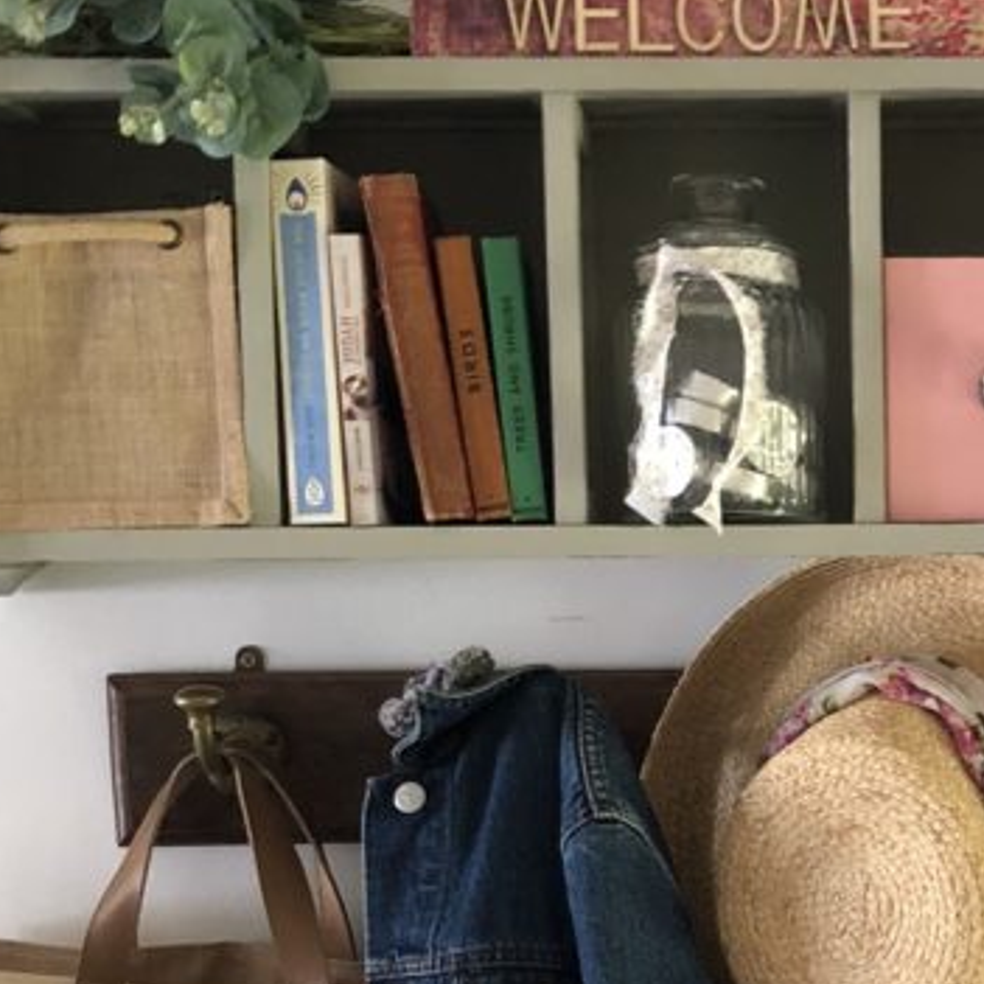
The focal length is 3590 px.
1. camera to the glass storage jar distance pls
about 6.0 feet
2. Report the depth value at the straw sun hat.
about 5.8 feet
3. What's the spatial distance between the straw sun hat at pixel [915, 842] and the spot at [954, 623]?
about 0.6 feet
4. the depth at the spot at [954, 623]?
about 6.2 feet
5. Tell me the distance from the viewpoint to the spot at [12, 385].
about 6.0 feet
6. What is the direct line distance between the glass storage jar at pixel [724, 365] and the spot at [110, 65]?
about 1.1 feet
7. How far into the scene is the spot at [110, 65], counting from the camera?
about 5.9 feet
8. The spot at [12, 385] and the spot at [763, 452]: distance?
about 1.3 feet
